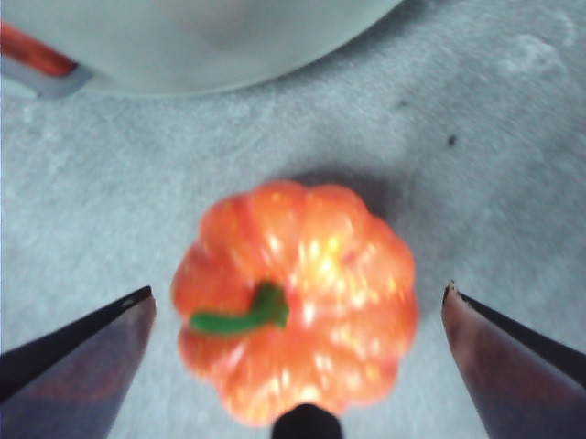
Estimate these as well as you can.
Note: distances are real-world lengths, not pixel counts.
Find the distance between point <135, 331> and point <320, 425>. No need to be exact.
Looks like 7cm.
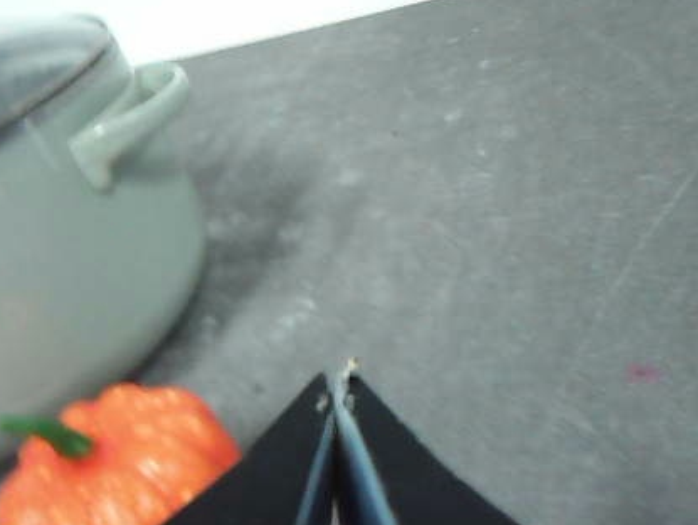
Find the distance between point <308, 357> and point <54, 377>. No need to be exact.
Looks like 11cm.
